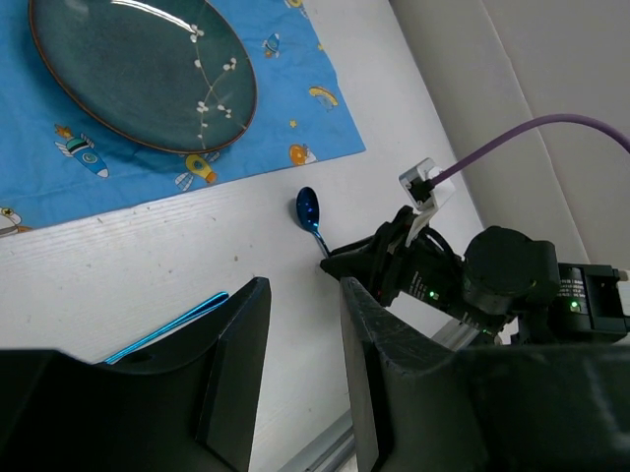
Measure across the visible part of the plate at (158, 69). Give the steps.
Real size ~ 20.4 cm
Edge pixels: (54, 76), (254, 76)
Apparent size = 254 - 54 = 200 px
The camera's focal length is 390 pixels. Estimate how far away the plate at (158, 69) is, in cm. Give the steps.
Depth = focal length * real size / apparent size = 390 * 20.4 / 200 = 39.8 cm
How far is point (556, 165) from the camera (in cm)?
72.6
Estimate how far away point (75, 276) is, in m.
0.304
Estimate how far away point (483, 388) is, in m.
0.032
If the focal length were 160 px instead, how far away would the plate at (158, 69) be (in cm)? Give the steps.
Depth = focal length * real size / apparent size = 160 * 20.4 / 200 = 16.3 cm
